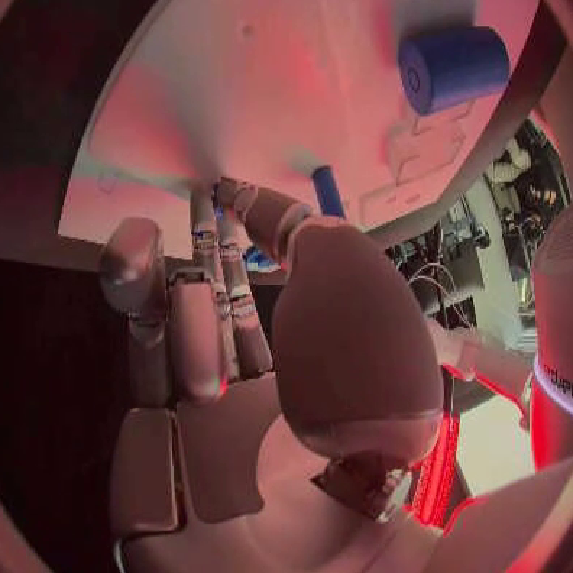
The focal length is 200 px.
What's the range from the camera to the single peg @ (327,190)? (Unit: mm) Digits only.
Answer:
125
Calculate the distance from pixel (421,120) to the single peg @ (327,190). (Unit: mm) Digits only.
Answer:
83
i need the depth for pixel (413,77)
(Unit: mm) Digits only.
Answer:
62
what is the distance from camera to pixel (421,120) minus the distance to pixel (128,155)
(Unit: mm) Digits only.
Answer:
22
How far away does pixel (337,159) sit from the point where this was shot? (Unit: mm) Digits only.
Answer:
140
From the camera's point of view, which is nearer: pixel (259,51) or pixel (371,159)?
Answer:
pixel (259,51)
